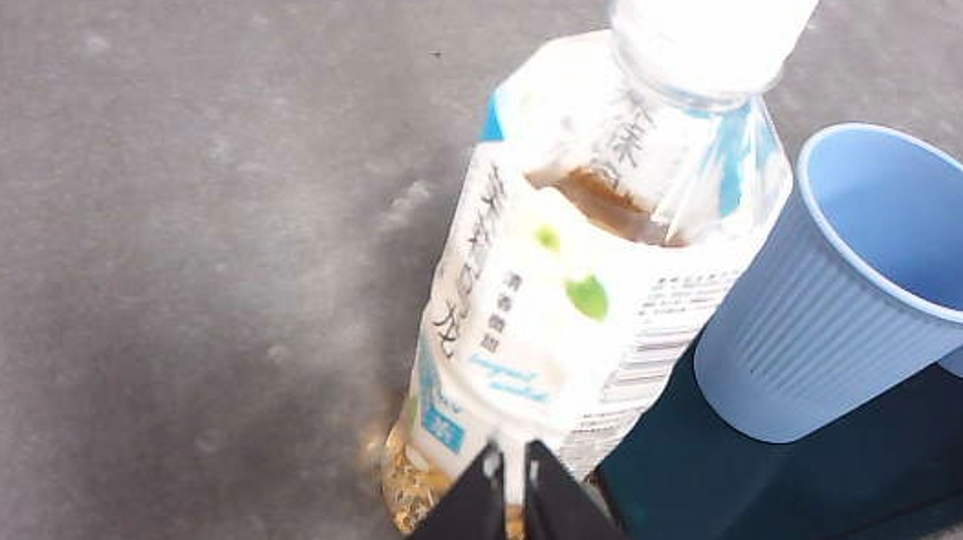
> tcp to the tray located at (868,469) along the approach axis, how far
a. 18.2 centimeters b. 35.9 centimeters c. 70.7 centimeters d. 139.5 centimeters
a
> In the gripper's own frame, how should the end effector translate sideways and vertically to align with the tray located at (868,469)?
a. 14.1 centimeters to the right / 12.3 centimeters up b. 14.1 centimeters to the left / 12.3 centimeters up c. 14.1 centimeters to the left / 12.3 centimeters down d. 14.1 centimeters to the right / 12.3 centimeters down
d
